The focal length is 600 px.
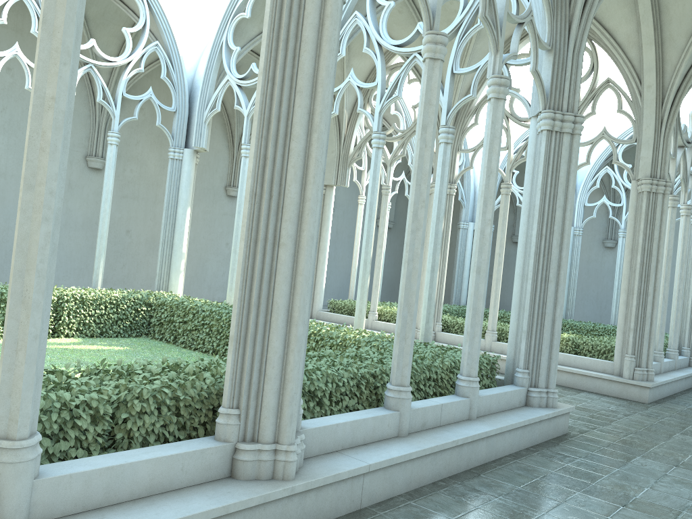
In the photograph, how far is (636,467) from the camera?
6529mm

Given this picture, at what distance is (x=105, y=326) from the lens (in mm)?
11100

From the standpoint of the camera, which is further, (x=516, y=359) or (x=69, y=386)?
(x=516, y=359)

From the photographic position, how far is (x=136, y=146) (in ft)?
55.5

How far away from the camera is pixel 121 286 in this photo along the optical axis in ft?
55.5

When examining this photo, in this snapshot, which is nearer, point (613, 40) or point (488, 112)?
point (488, 112)

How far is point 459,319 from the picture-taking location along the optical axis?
14.2 meters

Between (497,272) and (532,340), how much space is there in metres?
5.74

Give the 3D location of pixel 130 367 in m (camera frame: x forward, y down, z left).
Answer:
(4.71, 0.85, 1.70)

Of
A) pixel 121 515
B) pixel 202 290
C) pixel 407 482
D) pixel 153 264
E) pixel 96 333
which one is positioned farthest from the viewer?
pixel 202 290

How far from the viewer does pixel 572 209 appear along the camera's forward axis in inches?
298

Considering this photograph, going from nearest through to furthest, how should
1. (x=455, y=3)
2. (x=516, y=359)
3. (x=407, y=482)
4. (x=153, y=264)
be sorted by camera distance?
(x=407, y=482) < (x=516, y=359) < (x=455, y=3) < (x=153, y=264)

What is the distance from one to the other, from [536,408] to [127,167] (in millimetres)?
13405

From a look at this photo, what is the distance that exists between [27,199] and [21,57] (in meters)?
9.40

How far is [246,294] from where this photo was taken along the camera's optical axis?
403 cm

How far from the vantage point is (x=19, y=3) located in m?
14.4

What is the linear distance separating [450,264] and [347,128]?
13704 millimetres

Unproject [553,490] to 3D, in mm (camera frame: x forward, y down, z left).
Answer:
(5462, 2110, -1888)

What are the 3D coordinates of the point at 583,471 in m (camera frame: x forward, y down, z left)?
(6.17, 2.18, -2.44)

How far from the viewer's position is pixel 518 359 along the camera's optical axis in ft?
25.0

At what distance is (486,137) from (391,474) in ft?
12.0

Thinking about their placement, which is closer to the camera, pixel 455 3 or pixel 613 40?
pixel 613 40

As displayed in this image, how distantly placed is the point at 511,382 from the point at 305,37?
540cm
